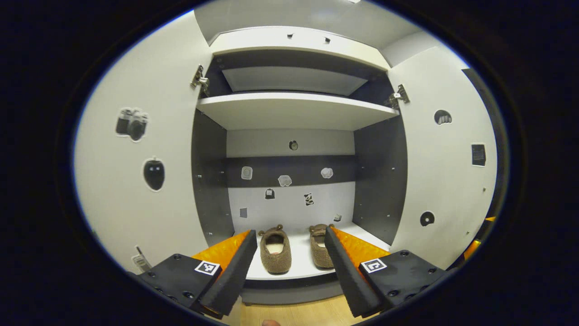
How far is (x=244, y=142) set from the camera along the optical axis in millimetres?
483

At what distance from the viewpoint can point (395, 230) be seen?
28.5 centimetres

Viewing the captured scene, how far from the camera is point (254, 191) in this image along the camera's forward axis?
1.646ft

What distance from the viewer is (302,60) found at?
0.943 ft

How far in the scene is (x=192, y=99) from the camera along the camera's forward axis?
19.6 centimetres

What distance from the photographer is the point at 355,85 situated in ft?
1.343

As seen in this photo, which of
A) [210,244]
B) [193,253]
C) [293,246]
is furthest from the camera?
[293,246]

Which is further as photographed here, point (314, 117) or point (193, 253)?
point (314, 117)

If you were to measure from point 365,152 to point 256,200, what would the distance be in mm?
441

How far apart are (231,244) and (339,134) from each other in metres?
0.526

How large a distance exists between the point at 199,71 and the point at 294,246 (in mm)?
581

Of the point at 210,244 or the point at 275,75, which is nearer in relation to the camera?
the point at 210,244

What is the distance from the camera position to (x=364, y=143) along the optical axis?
1.519 feet

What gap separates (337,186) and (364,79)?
1.503ft

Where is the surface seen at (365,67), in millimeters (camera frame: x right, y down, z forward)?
(219, -322, 280)

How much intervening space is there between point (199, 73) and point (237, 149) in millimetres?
332

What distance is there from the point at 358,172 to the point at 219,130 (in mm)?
521

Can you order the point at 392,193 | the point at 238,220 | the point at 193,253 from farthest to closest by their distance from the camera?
1. the point at 238,220
2. the point at 392,193
3. the point at 193,253

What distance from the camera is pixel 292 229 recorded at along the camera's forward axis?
0.532 m

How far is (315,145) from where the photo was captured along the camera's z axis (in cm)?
51.3

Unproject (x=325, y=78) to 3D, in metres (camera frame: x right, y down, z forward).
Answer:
(0.120, -0.326, 0.383)

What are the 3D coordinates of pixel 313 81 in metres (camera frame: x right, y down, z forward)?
(0.083, -0.326, 0.407)
